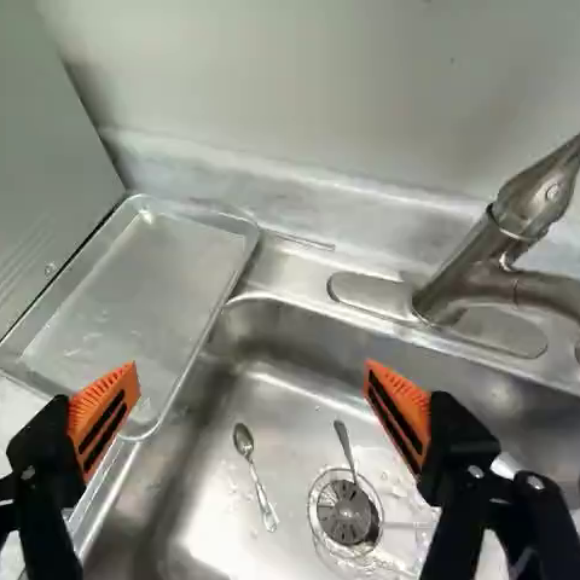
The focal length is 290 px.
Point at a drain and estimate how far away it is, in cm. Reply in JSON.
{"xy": [347, 512], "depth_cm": 45.7}
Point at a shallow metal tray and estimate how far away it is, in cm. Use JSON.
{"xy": [139, 296], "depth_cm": 41.1}
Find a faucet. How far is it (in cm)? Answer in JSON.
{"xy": [481, 272], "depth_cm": 25.8}
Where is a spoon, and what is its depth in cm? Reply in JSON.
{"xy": [242, 435], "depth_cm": 50.5}
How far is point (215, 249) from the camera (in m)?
0.444
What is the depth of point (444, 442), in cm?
11.3
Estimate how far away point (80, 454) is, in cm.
12.3
